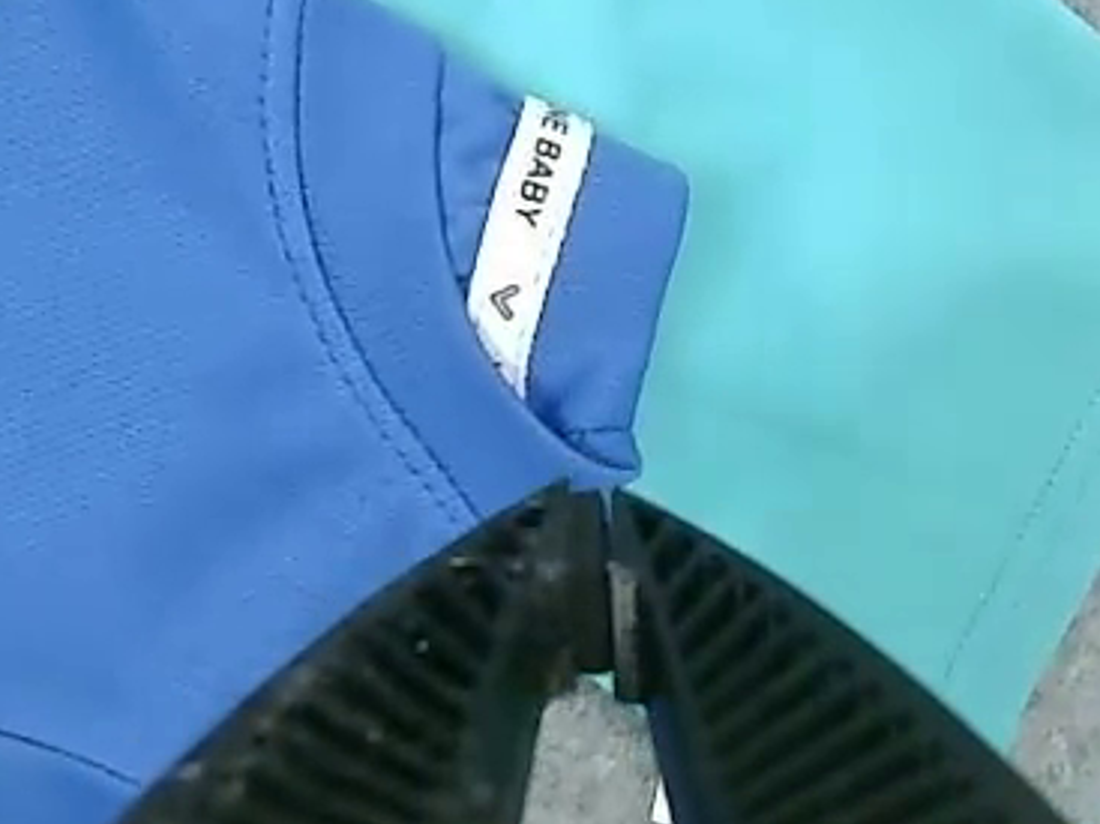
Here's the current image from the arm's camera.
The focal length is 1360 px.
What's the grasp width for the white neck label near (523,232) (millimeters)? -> Something like 11 millimeters.
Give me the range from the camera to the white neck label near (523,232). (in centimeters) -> About 19 centimeters from the camera.
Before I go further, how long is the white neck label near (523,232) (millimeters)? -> Around 37 millimeters, longest side.
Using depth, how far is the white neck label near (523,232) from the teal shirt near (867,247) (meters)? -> About 0.07 meters.
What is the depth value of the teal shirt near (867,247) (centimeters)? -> Looks like 24 centimeters.
